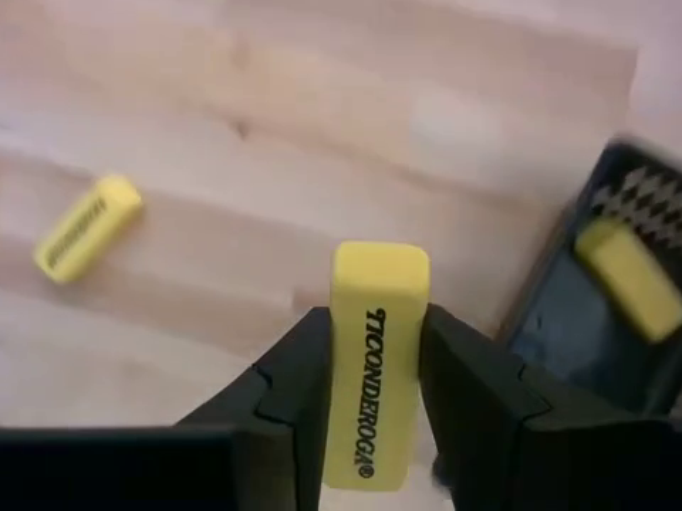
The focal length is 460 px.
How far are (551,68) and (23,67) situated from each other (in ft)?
0.917

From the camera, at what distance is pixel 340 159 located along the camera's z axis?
9.43 inches

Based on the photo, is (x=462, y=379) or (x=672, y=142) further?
(x=672, y=142)

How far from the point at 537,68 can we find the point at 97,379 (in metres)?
0.279

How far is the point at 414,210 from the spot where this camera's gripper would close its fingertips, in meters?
0.138

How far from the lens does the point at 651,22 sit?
0.784 feet

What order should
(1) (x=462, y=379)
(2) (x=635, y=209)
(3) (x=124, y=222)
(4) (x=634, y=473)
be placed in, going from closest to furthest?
(4) (x=634, y=473) → (1) (x=462, y=379) → (2) (x=635, y=209) → (3) (x=124, y=222)

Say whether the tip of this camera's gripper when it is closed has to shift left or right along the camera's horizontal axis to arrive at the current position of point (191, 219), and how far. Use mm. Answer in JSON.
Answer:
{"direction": "left", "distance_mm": 88}

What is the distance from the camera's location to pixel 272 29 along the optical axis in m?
0.242

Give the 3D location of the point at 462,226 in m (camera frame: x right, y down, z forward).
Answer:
(0.062, -0.015, 0.237)

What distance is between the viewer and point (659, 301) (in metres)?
0.222

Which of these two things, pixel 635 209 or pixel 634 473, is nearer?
pixel 634 473

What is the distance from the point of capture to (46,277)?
0.239 meters

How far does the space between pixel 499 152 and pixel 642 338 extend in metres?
0.118

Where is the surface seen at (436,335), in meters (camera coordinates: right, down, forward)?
(0.019, 0.016, 0.093)

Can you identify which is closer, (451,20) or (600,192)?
(600,192)

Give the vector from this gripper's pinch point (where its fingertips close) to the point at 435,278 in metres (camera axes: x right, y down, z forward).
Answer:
(0.038, -0.006, 0.127)

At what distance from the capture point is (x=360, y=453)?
0.106 m

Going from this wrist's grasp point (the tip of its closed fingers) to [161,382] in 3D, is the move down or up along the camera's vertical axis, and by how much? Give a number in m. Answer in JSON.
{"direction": "down", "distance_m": 0.048}

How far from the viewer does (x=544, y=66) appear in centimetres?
23.9

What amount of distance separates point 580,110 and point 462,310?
4.74 inches

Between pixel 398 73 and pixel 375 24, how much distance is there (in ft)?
0.094

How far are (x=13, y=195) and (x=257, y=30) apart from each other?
155mm

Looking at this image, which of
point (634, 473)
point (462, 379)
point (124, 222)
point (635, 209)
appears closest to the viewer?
point (634, 473)

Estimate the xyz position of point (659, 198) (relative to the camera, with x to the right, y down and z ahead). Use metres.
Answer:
(0.137, -0.025, 0.198)

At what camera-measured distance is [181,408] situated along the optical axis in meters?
0.237

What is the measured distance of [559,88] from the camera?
23.9 cm
